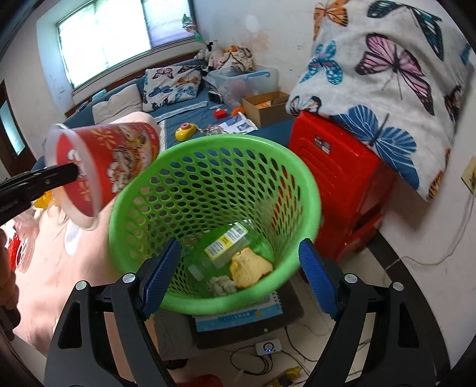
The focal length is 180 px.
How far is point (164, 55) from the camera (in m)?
1.819
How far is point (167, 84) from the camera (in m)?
1.468
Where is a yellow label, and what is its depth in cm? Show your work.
Pixel: (226, 241)
Edge pixels: (207, 256), (243, 226)
Apparent span = sqrt((243 - 207)**2 + (256 - 226)**2) = 47 px
Physical span ~ 9.9 cm
Depth = focal length * physical span / apparent span = 180 * 9.9 / 47 = 37.9 cm
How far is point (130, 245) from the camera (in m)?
0.199
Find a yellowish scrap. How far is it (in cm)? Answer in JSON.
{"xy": [250, 268], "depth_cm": 34.9}
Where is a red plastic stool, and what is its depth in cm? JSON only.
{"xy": [342, 179], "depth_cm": 37.4}
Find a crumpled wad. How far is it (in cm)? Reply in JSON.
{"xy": [222, 285], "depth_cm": 32.9}
